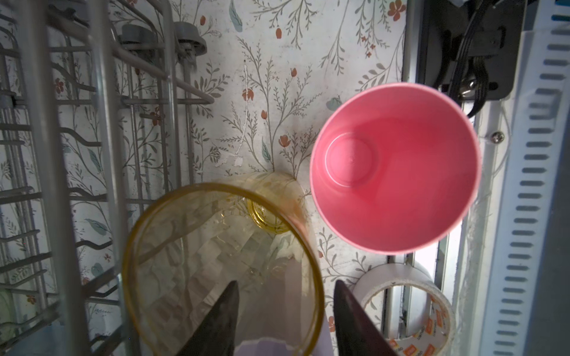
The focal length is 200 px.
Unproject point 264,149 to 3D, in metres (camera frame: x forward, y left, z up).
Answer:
(0.208, 0.021, 0.028)

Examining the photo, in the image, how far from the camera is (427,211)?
0.115 m

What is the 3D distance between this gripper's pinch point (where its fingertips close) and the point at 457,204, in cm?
9.6

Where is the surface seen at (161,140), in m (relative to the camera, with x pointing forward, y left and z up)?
(0.222, 0.137, 0.039)

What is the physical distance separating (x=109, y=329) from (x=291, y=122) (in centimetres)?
35.0

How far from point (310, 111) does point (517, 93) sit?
17.7 cm

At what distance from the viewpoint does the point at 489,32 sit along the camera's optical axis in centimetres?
16.1

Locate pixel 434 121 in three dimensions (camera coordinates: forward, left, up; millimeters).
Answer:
(107, -80, 28)

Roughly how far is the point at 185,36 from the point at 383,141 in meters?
0.192

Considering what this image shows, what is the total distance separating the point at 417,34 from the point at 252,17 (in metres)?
0.152

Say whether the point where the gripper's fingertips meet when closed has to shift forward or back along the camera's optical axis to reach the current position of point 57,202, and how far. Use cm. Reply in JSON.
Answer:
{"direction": "back", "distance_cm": 3.2}

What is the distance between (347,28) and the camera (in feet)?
0.600

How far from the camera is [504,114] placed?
0.575 ft

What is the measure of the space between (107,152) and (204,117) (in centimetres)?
14.4

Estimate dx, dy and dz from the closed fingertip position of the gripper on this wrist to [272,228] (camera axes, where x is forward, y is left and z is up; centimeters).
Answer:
(12.3, 1.3, 0.0)

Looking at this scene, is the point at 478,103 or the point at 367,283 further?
the point at 367,283

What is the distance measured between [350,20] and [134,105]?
23.7cm

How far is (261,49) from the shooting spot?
19.5cm

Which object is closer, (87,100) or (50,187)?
(50,187)

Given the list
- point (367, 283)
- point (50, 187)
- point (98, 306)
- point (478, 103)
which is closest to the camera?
point (50, 187)

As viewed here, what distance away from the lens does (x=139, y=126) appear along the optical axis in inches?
8.79

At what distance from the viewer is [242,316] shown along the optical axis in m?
0.119

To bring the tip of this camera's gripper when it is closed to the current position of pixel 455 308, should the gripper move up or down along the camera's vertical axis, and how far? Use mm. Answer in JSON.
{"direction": "down", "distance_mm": 74}

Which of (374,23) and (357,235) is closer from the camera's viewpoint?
(357,235)

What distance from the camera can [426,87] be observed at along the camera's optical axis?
90mm

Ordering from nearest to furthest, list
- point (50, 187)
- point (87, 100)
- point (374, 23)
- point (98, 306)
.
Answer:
point (50, 187) < point (374, 23) < point (87, 100) < point (98, 306)

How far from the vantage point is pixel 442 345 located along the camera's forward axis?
0.618 feet
